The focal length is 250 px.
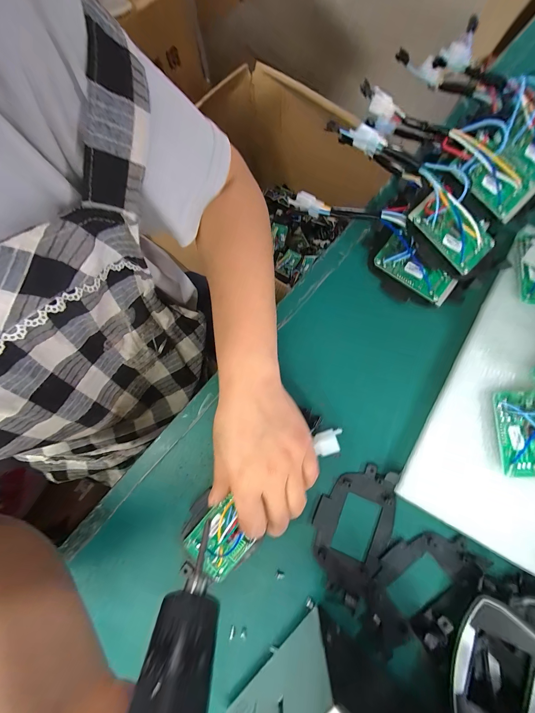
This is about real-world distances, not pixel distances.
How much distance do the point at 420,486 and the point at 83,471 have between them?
48.4cm

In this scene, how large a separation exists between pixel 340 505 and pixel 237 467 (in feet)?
0.386

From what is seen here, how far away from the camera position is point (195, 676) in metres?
0.114

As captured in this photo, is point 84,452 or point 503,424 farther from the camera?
point 84,452

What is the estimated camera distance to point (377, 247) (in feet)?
0.898

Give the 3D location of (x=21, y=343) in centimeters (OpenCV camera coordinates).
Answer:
(-18.9, -1.0, 19.2)

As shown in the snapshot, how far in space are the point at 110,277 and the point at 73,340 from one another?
0.067 m

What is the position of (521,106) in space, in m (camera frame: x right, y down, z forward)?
(0.253, -0.250, 0.251)

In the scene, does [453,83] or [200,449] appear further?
[453,83]

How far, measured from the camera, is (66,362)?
0.236 meters

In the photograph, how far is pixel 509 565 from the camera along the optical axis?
0.226 meters

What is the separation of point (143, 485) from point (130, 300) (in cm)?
19.2

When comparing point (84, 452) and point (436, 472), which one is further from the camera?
point (84, 452)

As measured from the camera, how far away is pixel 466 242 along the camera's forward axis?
24.8 cm

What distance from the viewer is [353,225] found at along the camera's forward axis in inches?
10.92

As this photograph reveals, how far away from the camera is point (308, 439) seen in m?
0.216

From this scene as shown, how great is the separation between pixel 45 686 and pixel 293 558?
0.177 metres

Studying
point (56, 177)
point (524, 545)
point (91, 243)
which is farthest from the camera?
point (524, 545)

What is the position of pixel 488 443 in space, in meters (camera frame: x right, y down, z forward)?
(0.203, 0.081, 0.231)

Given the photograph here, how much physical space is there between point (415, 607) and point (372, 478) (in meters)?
0.114

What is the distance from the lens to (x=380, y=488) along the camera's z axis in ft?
0.778

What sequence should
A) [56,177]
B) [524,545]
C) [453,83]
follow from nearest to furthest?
[56,177] → [524,545] → [453,83]

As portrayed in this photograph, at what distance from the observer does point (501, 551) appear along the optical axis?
223 millimetres
